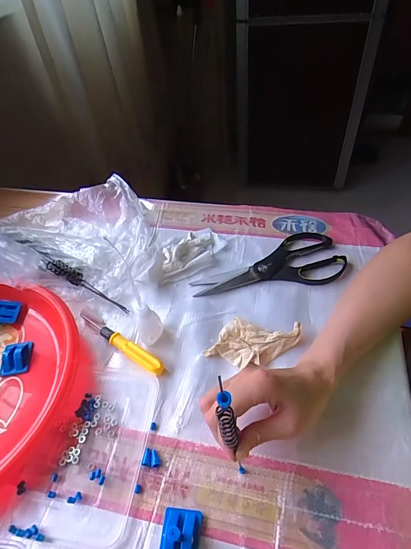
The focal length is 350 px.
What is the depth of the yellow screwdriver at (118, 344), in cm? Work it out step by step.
Edge pixels: (80, 315), (164, 373)
Actual size across the view ≈ 12.7 cm
Size in the image = √((164 − 80)² + (373 − 315)²) = 102 px
Depth = focal length × actual size ÷ size in the image = 350 × 12.7 ÷ 102 = 43.6 cm
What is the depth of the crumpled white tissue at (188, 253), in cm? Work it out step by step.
Edge pixels: (159, 271), (227, 242)
Actual size across the view ≈ 11.1 cm
Size in the image = √((227 − 159)² + (271 − 242)²) = 74 px
Depth = focal length × actual size ÷ size in the image = 350 × 11.1 ÷ 74 = 52.5 cm
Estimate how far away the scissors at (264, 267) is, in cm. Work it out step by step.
Edge pixels: (191, 284), (345, 268)
Actual size across the view ≈ 22.6 cm
Size in the image = √((345 − 191)² + (284 − 268)²) = 155 px
Depth = focal length × actual size ÷ size in the image = 350 × 22.6 ÷ 155 = 51.0 cm
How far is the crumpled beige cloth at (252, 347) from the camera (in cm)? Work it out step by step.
Edge pixels: (204, 355), (301, 325)
Actual size across the view ≈ 12.2 cm
Size in the image = √((301 − 204)² + (355 − 325)²) = 102 px
Depth = focal length × actual size ÷ size in the image = 350 × 12.2 ÷ 102 = 41.9 cm
